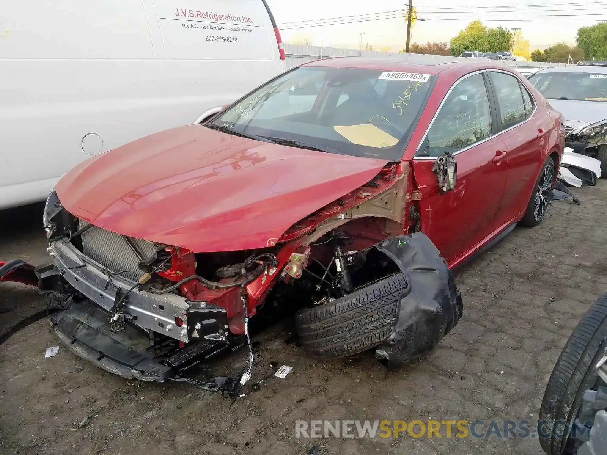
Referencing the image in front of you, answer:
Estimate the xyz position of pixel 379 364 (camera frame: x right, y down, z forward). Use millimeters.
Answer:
(478, 860, 2879)

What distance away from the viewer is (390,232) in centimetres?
293

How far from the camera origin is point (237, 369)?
9.04 ft

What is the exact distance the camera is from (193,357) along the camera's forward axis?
8.11 ft

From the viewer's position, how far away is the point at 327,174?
2584 millimetres

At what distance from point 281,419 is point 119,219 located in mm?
1323

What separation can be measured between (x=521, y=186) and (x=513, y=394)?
2.20 meters

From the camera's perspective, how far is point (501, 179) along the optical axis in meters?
3.71

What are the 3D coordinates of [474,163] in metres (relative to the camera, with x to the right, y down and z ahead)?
(1.23, -0.46, 3.32)

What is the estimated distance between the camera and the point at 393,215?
283 centimetres

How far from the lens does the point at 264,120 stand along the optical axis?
11.6 feet

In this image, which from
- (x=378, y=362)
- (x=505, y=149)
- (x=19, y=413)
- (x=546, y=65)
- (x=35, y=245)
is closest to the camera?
(x=19, y=413)

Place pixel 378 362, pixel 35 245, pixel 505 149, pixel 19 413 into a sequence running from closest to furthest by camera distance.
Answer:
pixel 19 413, pixel 378 362, pixel 505 149, pixel 35 245

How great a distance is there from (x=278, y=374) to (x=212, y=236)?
1059mm

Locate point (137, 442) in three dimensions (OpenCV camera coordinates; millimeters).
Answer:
(-812, 1049, 2248)

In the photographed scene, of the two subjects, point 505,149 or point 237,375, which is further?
point 505,149

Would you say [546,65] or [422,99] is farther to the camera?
[546,65]

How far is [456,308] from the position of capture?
8.39 feet

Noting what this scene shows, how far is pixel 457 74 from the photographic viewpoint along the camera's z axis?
340 cm

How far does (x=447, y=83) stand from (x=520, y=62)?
4102 cm

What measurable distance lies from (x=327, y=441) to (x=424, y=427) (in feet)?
1.72

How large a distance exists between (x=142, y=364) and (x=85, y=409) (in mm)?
378

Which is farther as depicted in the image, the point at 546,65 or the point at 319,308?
the point at 546,65
